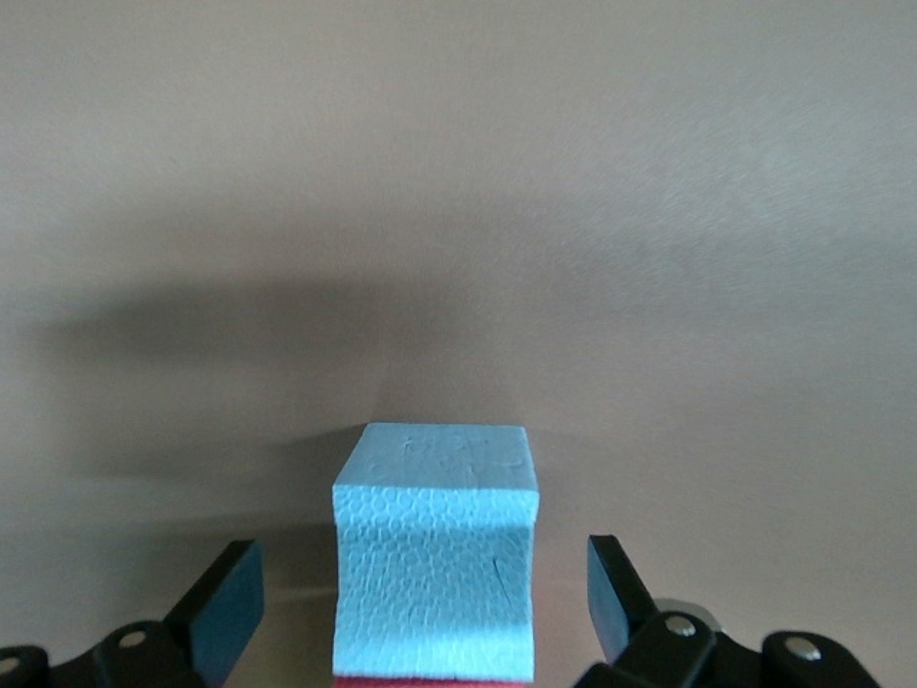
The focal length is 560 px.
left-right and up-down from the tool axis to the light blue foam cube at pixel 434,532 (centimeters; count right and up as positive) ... [0.3, 0.8]
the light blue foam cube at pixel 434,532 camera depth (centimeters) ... 15.6
